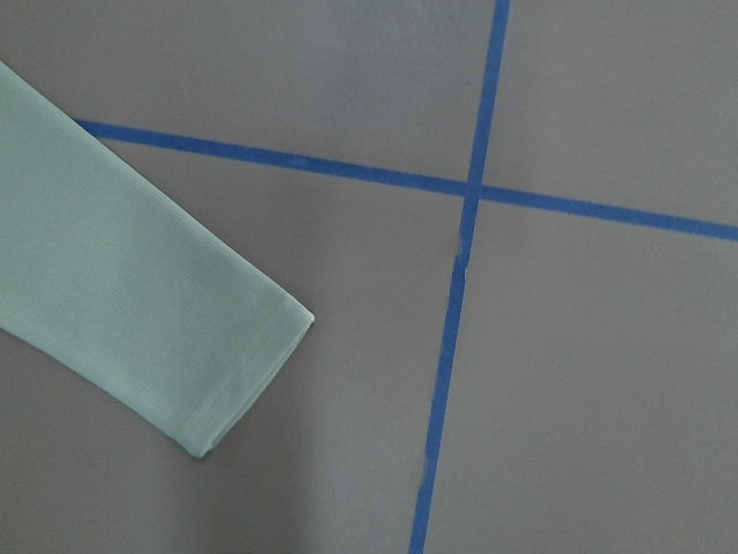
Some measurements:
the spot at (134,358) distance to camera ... 14.3 inches
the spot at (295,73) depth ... 14.4 inches
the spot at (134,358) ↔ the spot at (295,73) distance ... 8.8 inches
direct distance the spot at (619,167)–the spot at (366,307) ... 7.9 inches
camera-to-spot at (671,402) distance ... 14.6 inches
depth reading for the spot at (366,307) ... 14.4 inches
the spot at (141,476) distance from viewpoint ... 14.3 inches
